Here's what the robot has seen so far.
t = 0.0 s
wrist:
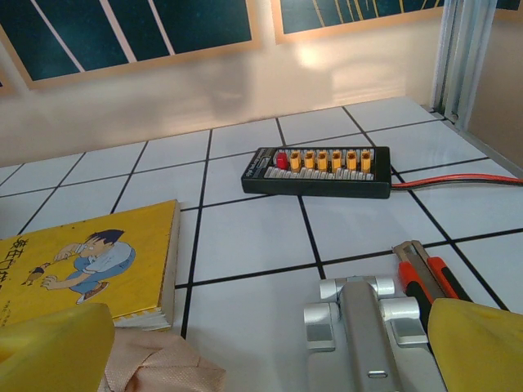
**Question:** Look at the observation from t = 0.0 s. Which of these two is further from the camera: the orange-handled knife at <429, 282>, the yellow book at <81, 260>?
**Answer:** yellow book

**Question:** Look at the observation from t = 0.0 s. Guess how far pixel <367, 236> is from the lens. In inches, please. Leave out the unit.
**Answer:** 10.2

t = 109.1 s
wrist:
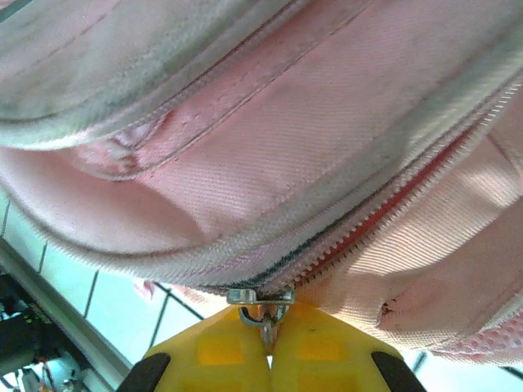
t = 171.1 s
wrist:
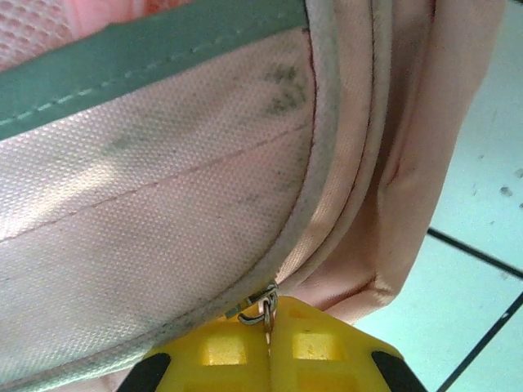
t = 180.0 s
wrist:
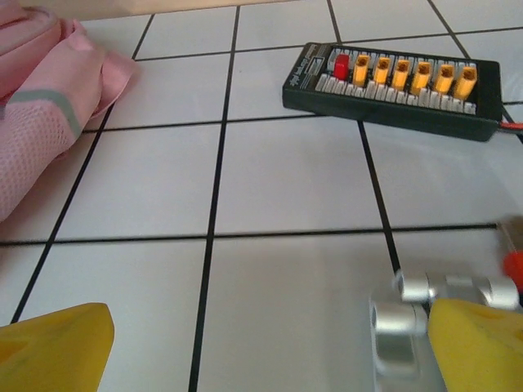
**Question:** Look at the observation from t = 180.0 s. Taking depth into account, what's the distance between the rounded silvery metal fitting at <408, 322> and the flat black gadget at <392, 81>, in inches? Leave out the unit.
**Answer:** 6.6

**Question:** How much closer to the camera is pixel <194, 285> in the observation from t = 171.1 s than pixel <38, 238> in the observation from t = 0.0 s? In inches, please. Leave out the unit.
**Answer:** 9.3

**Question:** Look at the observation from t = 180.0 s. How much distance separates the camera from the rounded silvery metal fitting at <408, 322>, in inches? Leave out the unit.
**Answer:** 5.2

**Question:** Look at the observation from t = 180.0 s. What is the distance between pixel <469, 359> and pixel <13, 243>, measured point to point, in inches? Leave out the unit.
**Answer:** 9.3

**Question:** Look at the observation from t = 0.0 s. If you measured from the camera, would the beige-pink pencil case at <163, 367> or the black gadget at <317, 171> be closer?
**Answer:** beige-pink pencil case

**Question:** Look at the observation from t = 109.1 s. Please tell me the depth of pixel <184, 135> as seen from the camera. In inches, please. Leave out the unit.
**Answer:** 3.8

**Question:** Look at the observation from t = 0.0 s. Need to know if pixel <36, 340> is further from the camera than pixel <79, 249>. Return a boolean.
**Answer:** False

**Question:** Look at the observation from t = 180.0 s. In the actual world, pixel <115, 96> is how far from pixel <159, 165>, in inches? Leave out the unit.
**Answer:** 3.6

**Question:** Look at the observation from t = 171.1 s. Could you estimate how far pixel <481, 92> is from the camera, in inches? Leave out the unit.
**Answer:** 5.4

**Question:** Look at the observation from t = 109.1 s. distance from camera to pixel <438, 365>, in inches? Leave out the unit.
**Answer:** 7.8

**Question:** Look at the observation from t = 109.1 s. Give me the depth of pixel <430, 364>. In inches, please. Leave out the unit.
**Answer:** 7.8

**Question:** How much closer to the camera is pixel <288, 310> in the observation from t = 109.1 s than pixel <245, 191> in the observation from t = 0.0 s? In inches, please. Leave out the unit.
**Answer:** 9.9

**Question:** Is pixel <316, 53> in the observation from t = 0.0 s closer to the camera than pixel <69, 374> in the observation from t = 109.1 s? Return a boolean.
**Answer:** False

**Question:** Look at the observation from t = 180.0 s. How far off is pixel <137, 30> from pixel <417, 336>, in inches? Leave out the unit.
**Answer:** 15.1

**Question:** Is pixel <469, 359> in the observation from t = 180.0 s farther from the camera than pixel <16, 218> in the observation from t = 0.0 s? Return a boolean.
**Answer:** False

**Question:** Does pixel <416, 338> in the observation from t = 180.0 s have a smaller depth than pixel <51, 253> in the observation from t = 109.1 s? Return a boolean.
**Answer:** True

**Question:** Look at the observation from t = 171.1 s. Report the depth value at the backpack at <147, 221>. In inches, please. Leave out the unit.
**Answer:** 2.8

